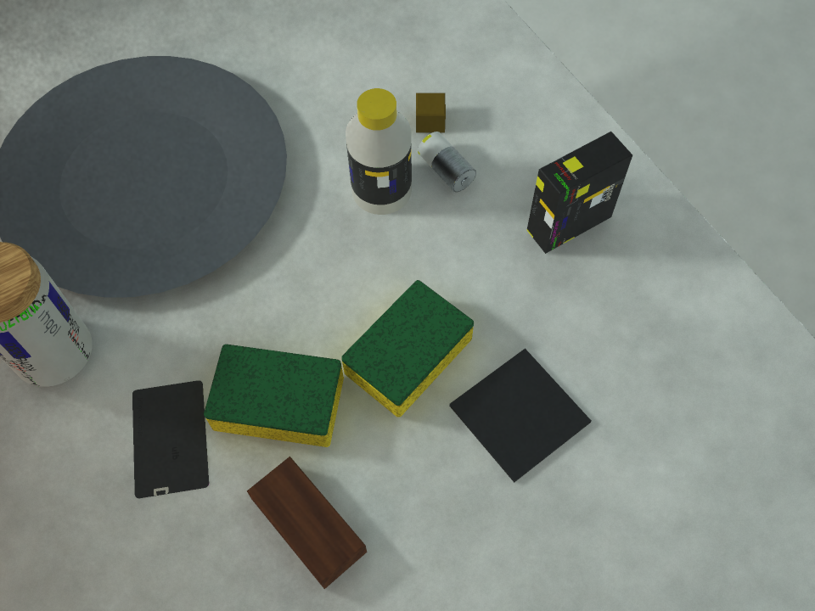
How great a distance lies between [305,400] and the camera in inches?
26.08

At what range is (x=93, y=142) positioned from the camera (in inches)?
31.80

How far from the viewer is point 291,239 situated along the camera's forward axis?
0.764m

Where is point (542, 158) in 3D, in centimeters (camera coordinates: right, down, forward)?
(11.9, -13.0, 80.0)

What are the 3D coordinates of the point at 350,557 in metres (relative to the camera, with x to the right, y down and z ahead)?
(-0.039, 0.172, 0.619)

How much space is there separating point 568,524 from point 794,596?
159mm

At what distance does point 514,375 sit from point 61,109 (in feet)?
1.531

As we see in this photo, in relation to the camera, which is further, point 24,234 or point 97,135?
point 97,135

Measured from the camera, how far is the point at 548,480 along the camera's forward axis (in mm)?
666

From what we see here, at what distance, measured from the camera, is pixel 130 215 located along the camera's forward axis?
0.772m

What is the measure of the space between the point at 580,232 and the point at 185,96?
37.4 centimetres

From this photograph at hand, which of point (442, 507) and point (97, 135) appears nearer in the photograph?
point (442, 507)

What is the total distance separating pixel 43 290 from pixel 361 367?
22.8 centimetres

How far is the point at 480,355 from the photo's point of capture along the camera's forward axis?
71.3 cm

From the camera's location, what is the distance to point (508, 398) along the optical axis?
0.691 metres

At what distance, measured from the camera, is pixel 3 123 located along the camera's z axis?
824mm

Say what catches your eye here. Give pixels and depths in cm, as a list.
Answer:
- block (430, 112): 79.2 cm
- sponge (407, 348): 68.2 cm

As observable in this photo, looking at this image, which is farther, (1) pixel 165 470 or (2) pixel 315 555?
(1) pixel 165 470
